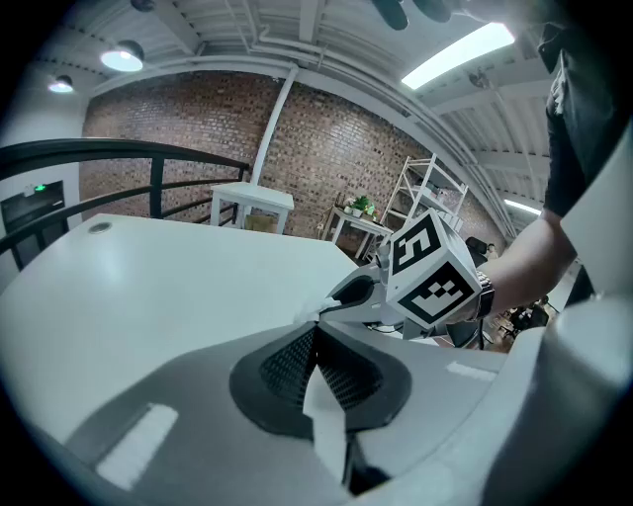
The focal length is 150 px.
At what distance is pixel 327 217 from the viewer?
235.4 centimetres

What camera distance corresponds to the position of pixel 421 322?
11.7cm

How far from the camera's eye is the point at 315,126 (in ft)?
5.634

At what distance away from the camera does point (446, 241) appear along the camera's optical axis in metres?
0.090

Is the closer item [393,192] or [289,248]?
[289,248]

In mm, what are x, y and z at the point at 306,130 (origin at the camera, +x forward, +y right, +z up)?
(1729, -173, 1651)

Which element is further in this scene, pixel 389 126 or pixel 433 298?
pixel 389 126

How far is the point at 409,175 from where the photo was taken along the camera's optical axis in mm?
2170

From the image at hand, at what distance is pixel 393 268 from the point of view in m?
0.136

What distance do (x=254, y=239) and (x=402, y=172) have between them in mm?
2646

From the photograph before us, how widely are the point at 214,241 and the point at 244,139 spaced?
217.5cm

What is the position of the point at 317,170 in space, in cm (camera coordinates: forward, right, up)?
(200.3, -1.1, 116.0)

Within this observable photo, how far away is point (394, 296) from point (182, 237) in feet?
1.311

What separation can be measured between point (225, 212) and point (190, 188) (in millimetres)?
712

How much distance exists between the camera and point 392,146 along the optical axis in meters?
1.942

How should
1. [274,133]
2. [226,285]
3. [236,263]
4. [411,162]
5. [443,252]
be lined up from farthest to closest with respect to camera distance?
[411,162] > [274,133] > [236,263] > [226,285] > [443,252]

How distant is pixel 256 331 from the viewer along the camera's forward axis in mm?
166
